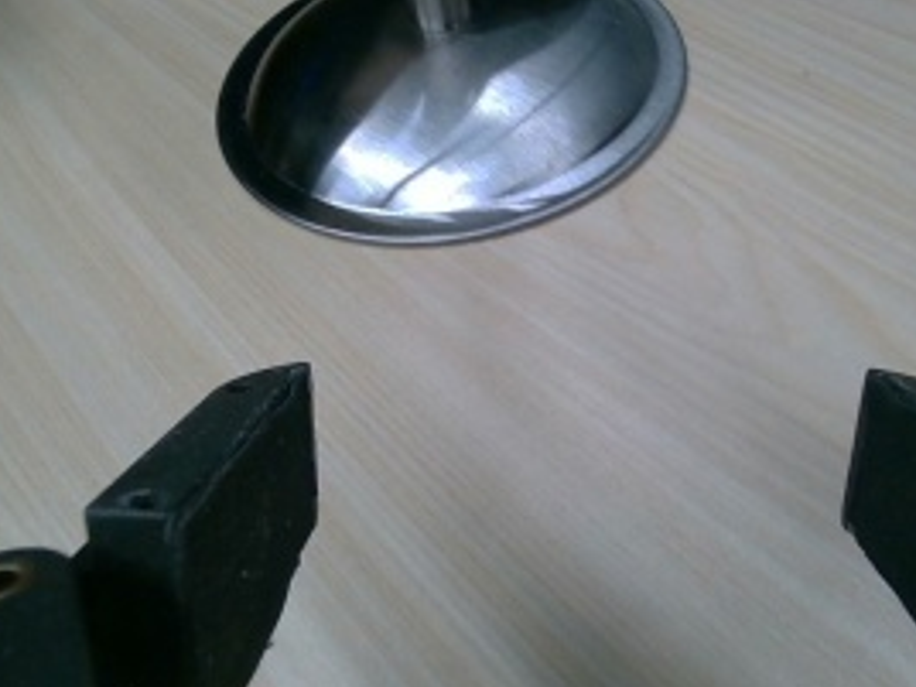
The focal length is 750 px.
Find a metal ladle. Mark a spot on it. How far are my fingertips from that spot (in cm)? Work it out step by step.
Where the fingertips would meet: at (566, 395), depth: about 11.2 cm
Metal ladle: at (452, 93), depth: about 22.1 cm
Forward = object depth - fingertip depth = 22.1 - 11.2 = 10.9 cm
Right of the fingertips: about -2.5 cm
Down from the fingertips: about -8.3 cm
Total distance = sqrt(forward^2 + right^2 + down^2) = sqrt(10.9^2 + (-2.5)^2 + (-8.3)^2) = 13.9 cm
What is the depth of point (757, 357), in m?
0.17
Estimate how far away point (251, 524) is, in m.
0.08
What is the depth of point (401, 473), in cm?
16.3
